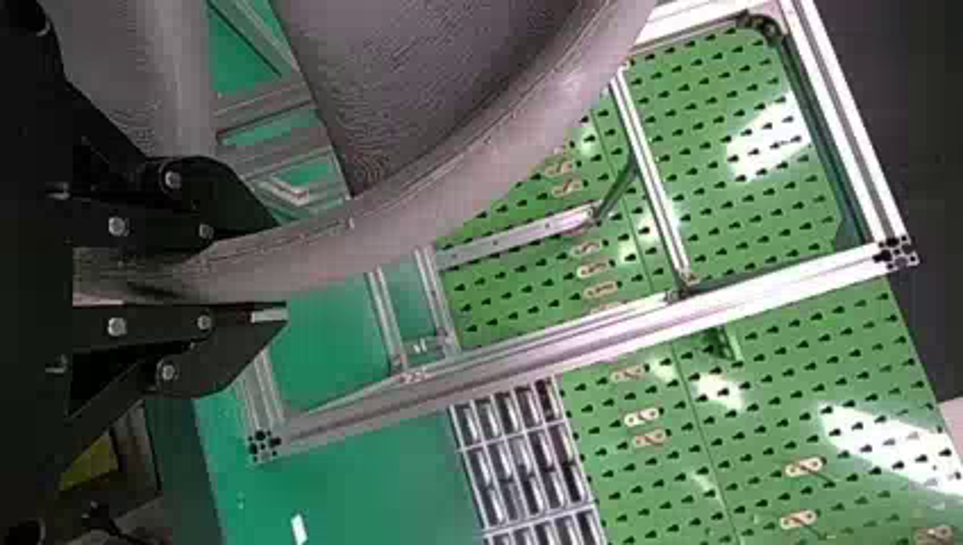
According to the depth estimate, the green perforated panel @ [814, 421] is 107.6 centimeters from the camera.
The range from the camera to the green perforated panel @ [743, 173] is 113.7 centimeters.
